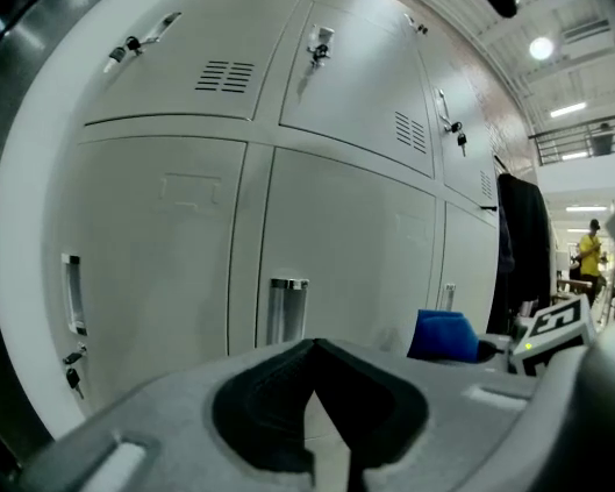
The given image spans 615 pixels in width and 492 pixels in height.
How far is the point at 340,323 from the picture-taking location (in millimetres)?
209

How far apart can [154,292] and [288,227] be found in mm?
169

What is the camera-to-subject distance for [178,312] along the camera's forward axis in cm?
16.2

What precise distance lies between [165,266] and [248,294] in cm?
9.6

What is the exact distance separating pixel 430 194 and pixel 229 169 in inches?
11.78

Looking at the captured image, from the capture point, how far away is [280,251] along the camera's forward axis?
192 millimetres

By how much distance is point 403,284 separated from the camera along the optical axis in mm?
234

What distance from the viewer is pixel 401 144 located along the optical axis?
0.238 metres

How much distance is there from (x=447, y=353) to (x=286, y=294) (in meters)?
0.204

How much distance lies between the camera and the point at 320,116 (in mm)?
204

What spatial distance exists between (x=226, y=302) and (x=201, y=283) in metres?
0.034

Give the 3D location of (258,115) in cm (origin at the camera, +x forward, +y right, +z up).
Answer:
(18.5, -6.0, 15.8)

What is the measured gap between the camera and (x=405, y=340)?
23.7 cm

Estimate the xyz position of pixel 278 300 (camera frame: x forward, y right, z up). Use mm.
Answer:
(190, -33, -61)

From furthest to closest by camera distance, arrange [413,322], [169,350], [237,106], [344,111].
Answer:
[413,322], [344,111], [237,106], [169,350]

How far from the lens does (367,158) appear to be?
0.221 meters

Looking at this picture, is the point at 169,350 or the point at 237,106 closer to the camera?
the point at 169,350

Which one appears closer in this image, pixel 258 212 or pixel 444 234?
pixel 258 212

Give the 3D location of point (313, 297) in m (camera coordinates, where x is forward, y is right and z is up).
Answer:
(0.200, 0.007, -0.060)

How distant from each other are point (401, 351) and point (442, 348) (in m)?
0.098

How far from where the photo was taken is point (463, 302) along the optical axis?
0.278 meters

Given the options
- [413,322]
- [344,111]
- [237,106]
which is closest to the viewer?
[237,106]

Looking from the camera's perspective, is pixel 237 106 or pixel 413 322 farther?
pixel 413 322
